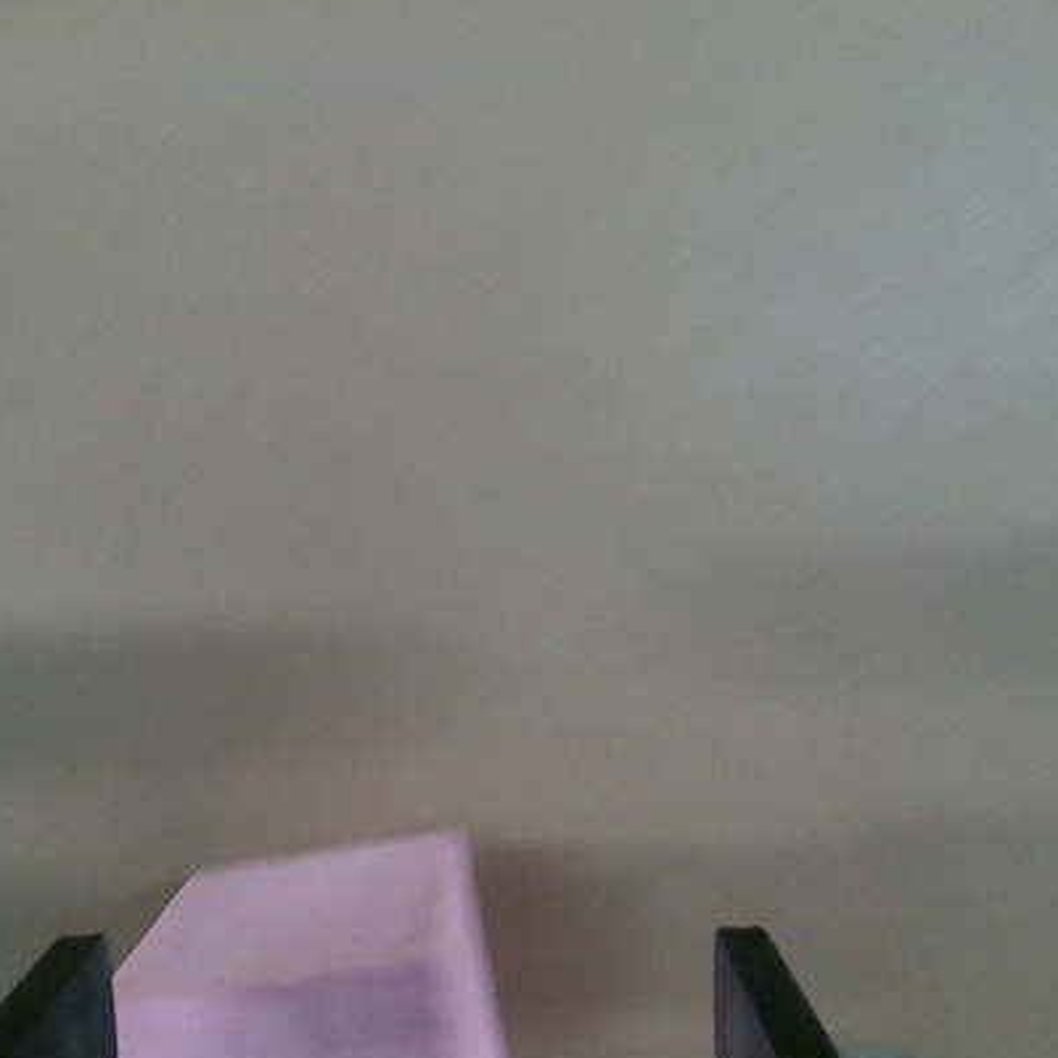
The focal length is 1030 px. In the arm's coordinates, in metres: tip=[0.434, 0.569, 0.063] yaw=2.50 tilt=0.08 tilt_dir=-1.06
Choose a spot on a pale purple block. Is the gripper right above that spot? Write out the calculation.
Pale purple block: pixel (308, 1019)
Where the gripper would land: (418, 945)
Error right in the image: about -0.015 m
Error up in the image: about -0.008 m
Image right, in the arm's axes = (cos(yaw), sin(yaw)) = (cos(2.50), sin(2.50)) = (-0.801, 0.598)
Image up, in the arm's axes = (-sin(yaw), cos(yaw)) = (-0.598, -0.801)
Move = error right * image right + error up * image up = -0.015 * (-0.801, 0.598) + (-0.008) * (-0.598, -0.801) = (0.017, -0.003) m
New position = tip + move = (0.434, 0.569) + (0.017, -0.003) = (0.451, 0.566) m
Length of the move = sqrt(0.017^2 + (-0.003)^2) = 0.017 m
Lined up (within 0.02 m)? 0.017 < 0.02, so yes
